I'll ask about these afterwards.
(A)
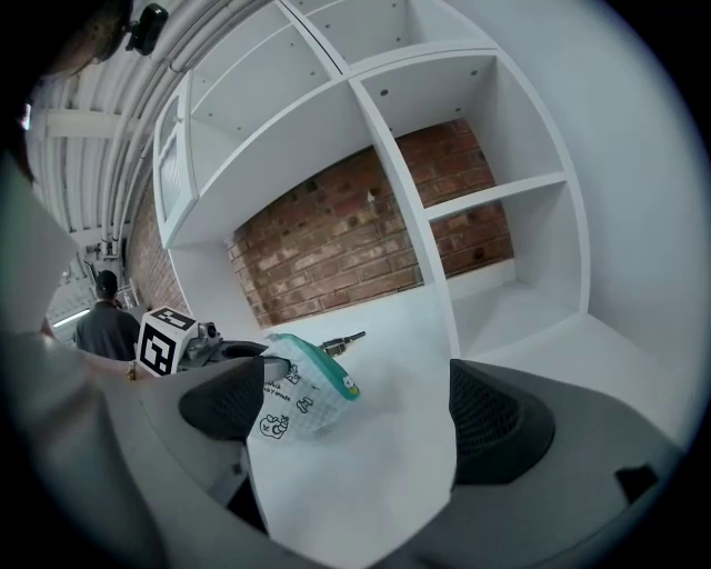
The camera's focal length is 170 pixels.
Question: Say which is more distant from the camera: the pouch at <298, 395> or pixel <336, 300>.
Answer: pixel <336, 300>

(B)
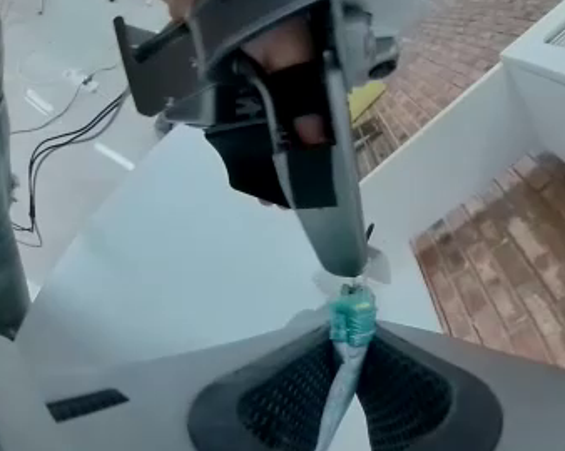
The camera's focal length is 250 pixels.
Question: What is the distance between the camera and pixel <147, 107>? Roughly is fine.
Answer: 14 cm

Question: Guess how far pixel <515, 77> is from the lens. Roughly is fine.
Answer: 28 cm

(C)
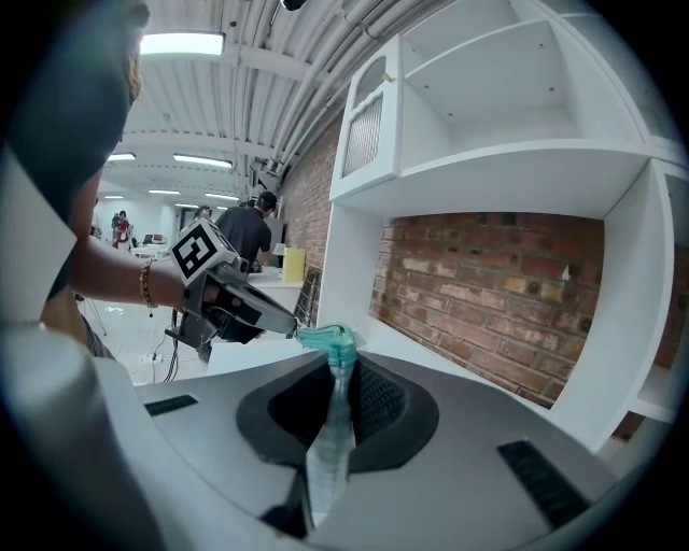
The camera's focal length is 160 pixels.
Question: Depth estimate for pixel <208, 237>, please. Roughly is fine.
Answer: 16 cm

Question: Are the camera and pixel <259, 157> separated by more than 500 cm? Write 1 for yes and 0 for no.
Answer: 0

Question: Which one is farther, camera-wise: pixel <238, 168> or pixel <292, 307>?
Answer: pixel <238, 168>

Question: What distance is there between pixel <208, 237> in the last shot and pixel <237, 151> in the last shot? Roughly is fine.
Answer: 339 cm

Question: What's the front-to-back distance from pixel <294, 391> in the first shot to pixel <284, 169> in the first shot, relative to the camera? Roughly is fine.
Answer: 19 cm

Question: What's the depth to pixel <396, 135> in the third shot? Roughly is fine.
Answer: 28 cm

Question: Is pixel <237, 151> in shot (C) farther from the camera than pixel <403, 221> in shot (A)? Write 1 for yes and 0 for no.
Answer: 1

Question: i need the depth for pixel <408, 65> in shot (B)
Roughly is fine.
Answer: 122 cm

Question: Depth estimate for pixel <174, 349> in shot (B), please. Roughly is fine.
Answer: 26 cm

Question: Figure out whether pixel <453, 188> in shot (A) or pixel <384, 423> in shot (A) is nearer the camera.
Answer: pixel <384, 423> in shot (A)

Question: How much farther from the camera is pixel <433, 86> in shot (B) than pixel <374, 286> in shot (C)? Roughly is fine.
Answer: 14 cm

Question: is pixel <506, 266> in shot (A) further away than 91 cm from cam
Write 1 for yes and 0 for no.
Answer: 0

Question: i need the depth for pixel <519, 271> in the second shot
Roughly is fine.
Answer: 38 cm

